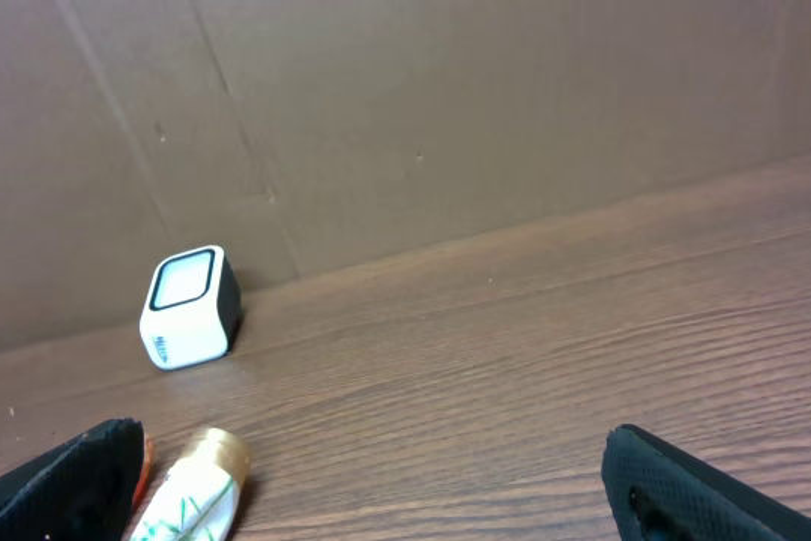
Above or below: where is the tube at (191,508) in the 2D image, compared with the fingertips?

Below

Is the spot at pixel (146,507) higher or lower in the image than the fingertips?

Lower

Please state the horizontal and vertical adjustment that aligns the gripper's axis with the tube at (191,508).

Left 108 millimeters, down 177 millimeters

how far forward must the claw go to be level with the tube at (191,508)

129 millimeters

